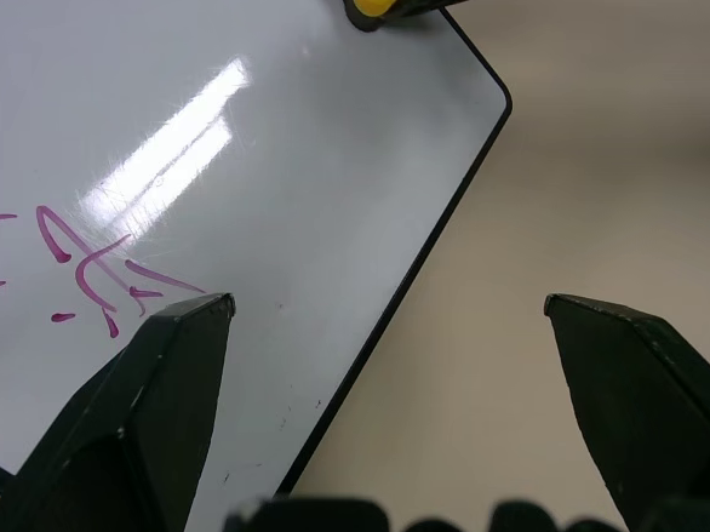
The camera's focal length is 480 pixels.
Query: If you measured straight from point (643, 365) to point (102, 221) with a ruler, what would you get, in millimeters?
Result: 145 millimeters
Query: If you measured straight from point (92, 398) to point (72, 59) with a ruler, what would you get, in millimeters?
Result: 134 millimeters
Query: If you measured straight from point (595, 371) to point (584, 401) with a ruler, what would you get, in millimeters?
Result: 7 millimeters
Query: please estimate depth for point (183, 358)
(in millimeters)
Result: 74 millimeters
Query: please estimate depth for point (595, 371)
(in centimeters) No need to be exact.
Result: 9 centimeters
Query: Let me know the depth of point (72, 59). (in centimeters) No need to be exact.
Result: 15 centimeters
